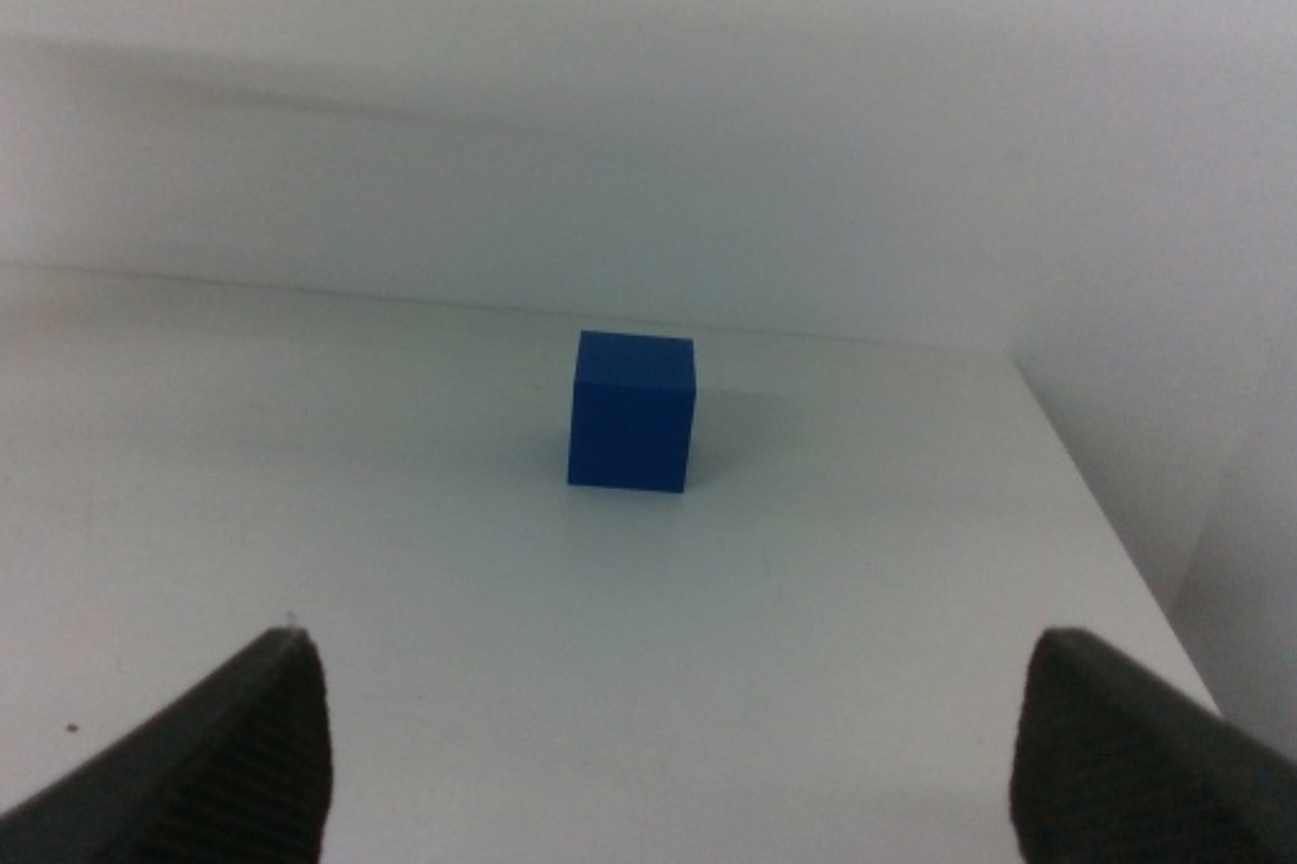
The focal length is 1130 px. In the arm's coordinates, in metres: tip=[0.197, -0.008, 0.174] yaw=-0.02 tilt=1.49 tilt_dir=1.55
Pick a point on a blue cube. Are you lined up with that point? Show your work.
Blue cube: at (632, 411)
Spot straight below the gripper: below the image
Error right in the image: about 0.008 m
Error up in the image: about 0.331 m
Image right, in the arm's axes = (cos(yaw), sin(yaw)) = (cos(-0.02), sin(-0.02)) = (1.000, -0.020)
Image up, in the arm's axes = (-sin(yaw), cos(yaw)) = (0.020, 1.000)
Move = error right * image right + error up * image up = 0.008 * (1.000, -0.020) + 0.331 * (0.020, 1.000) = (0.015, 0.331) m
New position = tip + move = (0.197, -0.008) + (0.015, 0.331) = (0.212, 0.323) m
Distance to move = sqrt(0.015^2 + 0.331^2) = 0.331 m
Lined up (within 0.02 m)? 0.331 >= 0.02, so no
